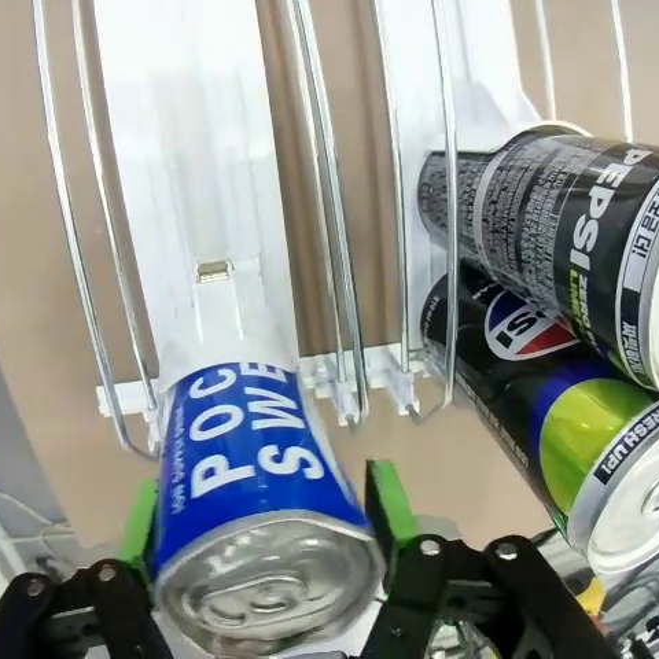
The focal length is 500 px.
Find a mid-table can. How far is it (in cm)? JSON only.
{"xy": [267, 566], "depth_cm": 10.1}
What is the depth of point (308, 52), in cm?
17.5
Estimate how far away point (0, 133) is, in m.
0.185
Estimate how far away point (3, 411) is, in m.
1.258
